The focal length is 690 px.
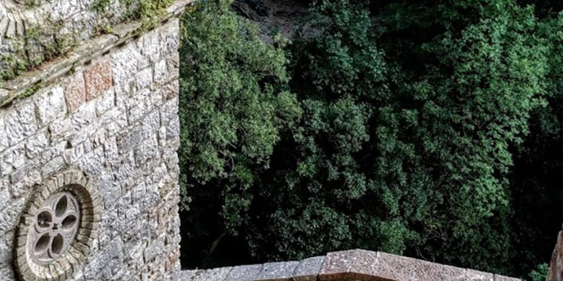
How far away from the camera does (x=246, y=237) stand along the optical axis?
1356 cm

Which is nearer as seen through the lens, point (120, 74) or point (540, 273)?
point (120, 74)

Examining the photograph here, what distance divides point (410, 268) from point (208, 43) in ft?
18.5

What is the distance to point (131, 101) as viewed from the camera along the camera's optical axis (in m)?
4.98

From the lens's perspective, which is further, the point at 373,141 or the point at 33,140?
the point at 373,141

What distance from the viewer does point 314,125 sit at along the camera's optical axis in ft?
42.4

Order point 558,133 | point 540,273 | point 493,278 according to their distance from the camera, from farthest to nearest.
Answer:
1. point 558,133
2. point 540,273
3. point 493,278

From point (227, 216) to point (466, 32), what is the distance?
558 cm

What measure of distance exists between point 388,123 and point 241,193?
313 centimetres

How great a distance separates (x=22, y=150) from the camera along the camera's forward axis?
4084 mm

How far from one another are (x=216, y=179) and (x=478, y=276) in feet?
21.9

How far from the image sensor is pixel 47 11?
13.2 feet

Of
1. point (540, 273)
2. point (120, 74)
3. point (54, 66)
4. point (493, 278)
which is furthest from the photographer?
point (540, 273)

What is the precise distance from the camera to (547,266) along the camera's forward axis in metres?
11.4

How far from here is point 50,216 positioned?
4530 mm

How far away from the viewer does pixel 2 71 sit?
3.80 m

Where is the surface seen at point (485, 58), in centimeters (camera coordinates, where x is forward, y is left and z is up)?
(1301, -375, 152)

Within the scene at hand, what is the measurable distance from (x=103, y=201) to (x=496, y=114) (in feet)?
31.7

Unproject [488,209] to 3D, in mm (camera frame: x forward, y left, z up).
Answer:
(13509, -3981, -1329)

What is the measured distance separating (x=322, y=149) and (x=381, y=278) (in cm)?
603

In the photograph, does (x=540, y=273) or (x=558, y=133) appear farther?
(x=558, y=133)

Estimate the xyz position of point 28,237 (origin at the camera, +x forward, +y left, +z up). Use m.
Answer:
(4.36, 1.64, -0.63)

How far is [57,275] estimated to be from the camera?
468 centimetres
